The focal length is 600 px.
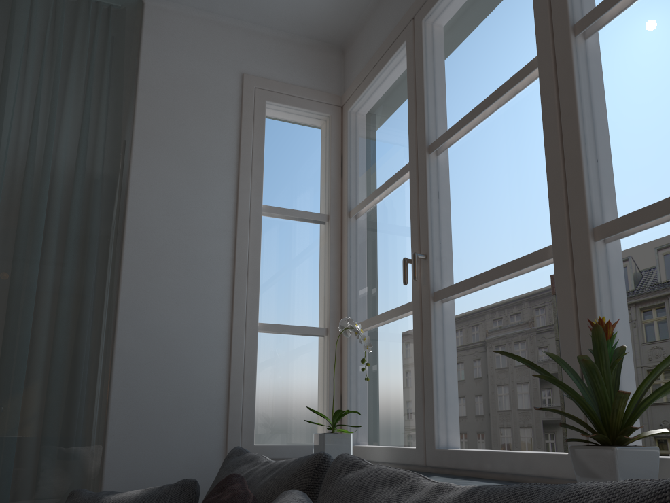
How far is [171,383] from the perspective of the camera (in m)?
2.31

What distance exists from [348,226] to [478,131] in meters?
25.1

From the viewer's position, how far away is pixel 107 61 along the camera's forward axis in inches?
102

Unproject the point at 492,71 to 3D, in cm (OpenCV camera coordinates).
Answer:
(657, -749, 2580)

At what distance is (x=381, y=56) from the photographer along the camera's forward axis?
102 inches

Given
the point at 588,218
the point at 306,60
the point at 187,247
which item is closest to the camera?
the point at 588,218

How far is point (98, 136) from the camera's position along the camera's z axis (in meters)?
2.48

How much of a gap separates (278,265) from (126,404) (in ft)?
92.9

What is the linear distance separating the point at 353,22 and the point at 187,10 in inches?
29.6

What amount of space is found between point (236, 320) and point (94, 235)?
0.65 m

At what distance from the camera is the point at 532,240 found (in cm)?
2621

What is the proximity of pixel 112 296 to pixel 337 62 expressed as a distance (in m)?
1.58

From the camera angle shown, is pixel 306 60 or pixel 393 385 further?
pixel 393 385

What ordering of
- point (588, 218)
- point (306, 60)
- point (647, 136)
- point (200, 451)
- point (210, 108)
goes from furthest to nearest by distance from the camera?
1. point (647, 136)
2. point (306, 60)
3. point (210, 108)
4. point (200, 451)
5. point (588, 218)

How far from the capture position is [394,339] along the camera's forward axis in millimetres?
27673

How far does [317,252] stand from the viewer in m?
31.1

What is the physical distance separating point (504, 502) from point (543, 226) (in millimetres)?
26832

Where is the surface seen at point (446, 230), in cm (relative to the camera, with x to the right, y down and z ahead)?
(654, -124, 3563)

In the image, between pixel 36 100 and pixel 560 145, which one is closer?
pixel 560 145

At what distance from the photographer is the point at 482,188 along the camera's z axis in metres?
26.9

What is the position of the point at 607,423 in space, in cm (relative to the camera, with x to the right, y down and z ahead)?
(47, 30, 102)

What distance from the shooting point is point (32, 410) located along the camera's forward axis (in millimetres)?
2108

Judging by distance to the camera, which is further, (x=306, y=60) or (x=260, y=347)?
(x=260, y=347)
